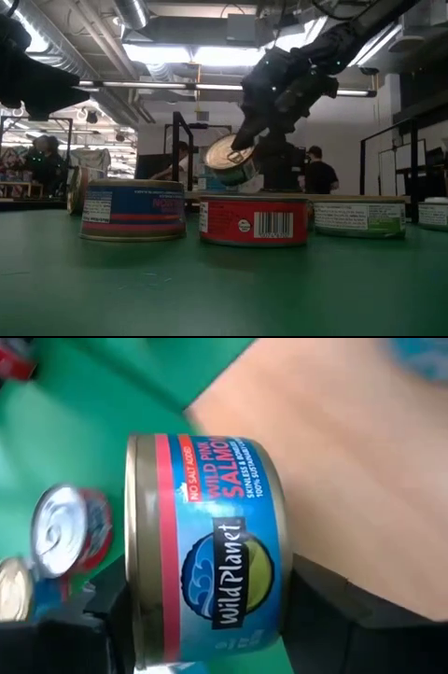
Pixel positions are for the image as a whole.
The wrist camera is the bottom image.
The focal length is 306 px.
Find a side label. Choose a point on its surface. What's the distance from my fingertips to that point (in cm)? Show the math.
Where the fingertips would meet: pixel (209, 557), depth ≈ 10.9 cm
Side label: pixel (223, 498), depth ≈ 8.6 cm
Ahead = object depth - fingertip depth = 8.6 - 10.9 = -2.3 cm
Right of the fingertips ≈ 0.2 cm
Down from the fingertips ≈ -2.1 cm
Straight-line distance = sqrt(ahead^2 + right^2 + down^2) = sqrt((-2.3)^2 + 0.2^2 + (-2.1)^2) = 3.1 cm
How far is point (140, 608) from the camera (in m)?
0.08
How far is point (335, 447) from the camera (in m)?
0.15
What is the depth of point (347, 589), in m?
0.07
